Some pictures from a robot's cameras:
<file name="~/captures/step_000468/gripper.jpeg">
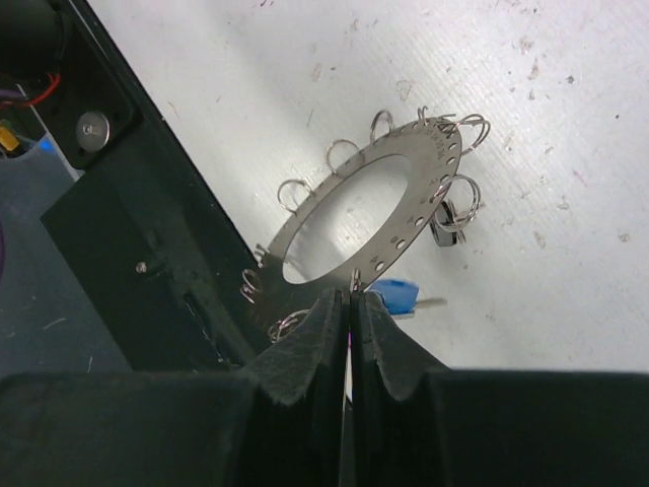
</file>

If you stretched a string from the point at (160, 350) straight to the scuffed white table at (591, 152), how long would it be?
about 31.5 cm
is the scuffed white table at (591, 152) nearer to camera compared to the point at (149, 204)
yes
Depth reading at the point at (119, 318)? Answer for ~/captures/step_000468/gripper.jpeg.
about 34.3 cm
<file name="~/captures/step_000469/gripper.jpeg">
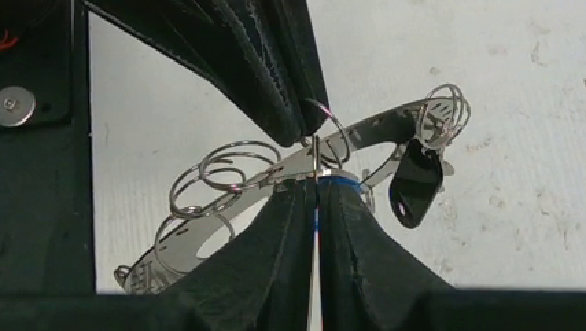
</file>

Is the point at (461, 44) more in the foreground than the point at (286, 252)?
no
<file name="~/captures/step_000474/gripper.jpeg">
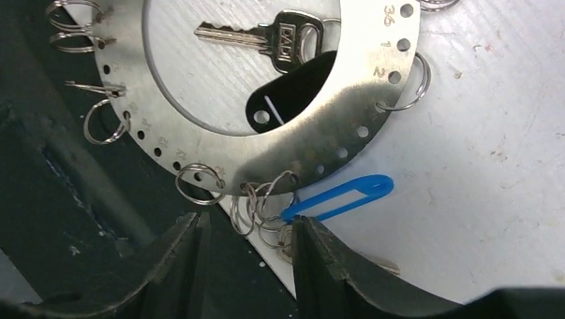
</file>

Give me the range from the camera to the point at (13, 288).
about 23.3 cm
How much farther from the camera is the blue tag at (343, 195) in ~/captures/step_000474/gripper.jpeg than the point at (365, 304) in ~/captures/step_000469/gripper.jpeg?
9.9 cm
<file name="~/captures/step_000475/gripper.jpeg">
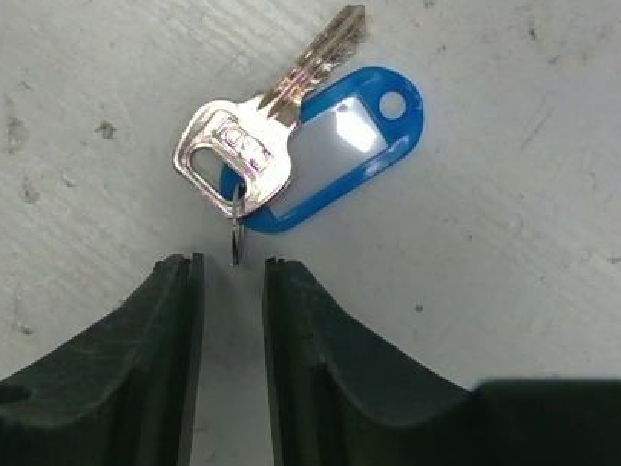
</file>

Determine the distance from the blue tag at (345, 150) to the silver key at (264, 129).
about 1.9 cm
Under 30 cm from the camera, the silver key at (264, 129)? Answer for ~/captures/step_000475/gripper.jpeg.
yes
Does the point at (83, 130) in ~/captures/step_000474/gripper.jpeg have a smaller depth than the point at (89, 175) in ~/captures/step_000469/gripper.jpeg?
yes
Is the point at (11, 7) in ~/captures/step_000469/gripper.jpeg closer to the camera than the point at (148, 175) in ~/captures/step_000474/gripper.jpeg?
no
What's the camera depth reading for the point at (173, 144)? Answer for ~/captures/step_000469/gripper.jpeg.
about 40.2 cm
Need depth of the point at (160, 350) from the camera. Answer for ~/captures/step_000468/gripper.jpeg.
about 33.2 cm
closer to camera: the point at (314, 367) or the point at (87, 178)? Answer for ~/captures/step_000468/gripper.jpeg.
the point at (314, 367)
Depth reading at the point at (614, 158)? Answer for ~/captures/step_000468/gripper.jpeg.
about 23.3 cm
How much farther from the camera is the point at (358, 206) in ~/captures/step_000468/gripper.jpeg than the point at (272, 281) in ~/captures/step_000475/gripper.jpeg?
13.8 cm
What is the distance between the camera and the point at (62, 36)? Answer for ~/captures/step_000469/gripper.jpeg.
about 41.8 cm
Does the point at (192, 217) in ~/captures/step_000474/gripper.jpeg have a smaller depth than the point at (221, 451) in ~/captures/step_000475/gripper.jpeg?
yes
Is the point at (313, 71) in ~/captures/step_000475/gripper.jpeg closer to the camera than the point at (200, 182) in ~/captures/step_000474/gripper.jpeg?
yes
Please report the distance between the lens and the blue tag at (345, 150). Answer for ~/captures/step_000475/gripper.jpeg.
about 14.9 cm
